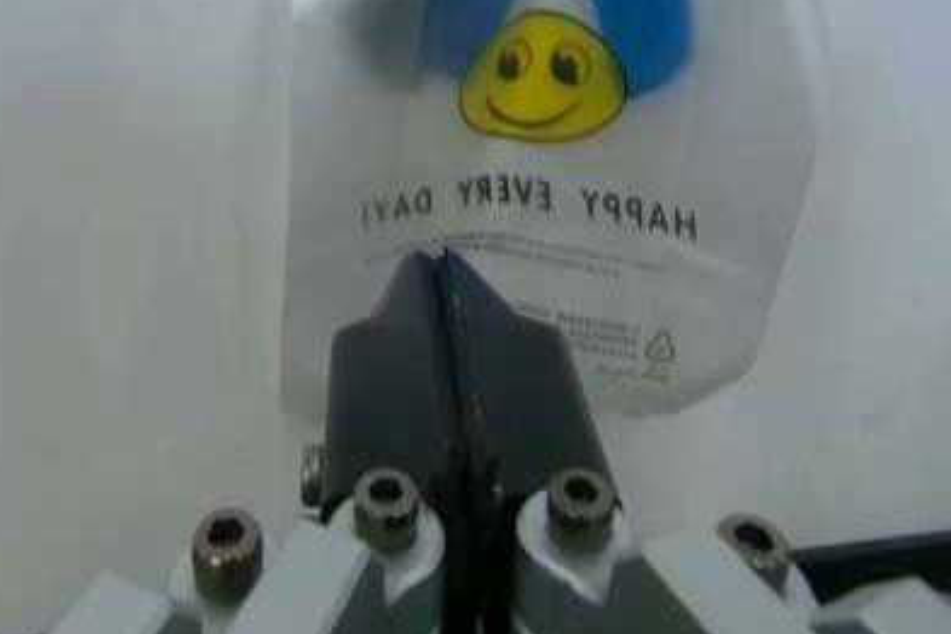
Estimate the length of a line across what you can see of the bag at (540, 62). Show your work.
Real size ~ 28.8 cm
Edge pixels: (292, 59), (825, 67)
Apparent size = sqrt((825 - 292)**2 + (67 - 59)**2) = 533 px
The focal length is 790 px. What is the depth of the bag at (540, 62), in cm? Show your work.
Depth = focal length * real size / apparent size = 790 * 28.8 / 533 = 42.7 cm
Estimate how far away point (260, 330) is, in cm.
50.5
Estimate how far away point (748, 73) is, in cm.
43.5
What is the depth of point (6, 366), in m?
0.484
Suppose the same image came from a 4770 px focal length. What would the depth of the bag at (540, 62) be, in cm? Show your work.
Depth = focal length * real size / apparent size = 4770 * 28.8 / 533 = 257.7 cm
